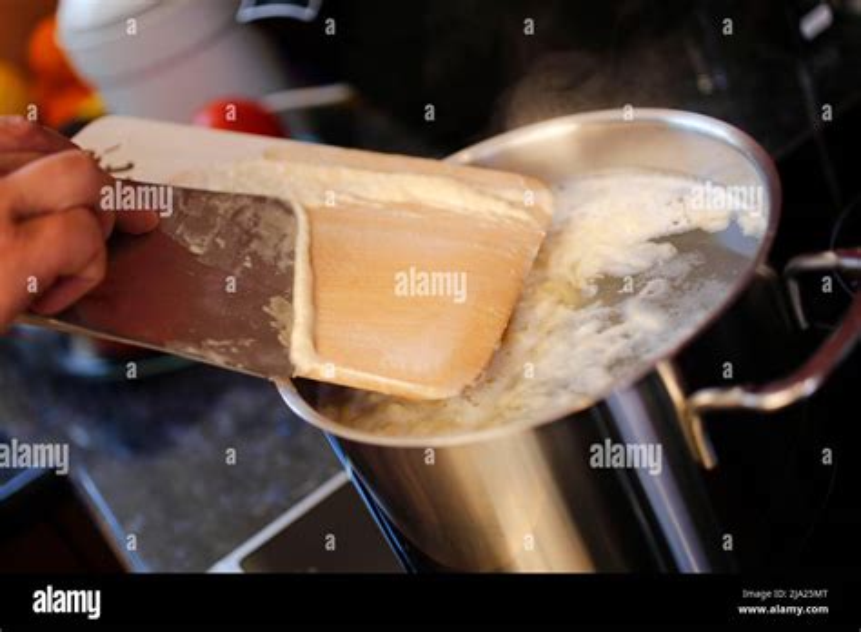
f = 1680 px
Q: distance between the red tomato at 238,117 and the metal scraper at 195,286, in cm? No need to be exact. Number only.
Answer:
27
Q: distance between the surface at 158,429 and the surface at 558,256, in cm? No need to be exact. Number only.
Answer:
32
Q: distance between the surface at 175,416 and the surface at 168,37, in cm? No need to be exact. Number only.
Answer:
26
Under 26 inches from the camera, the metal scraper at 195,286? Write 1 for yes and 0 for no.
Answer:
0
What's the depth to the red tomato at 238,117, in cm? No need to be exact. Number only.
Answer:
119
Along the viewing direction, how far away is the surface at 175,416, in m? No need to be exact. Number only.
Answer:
1.15
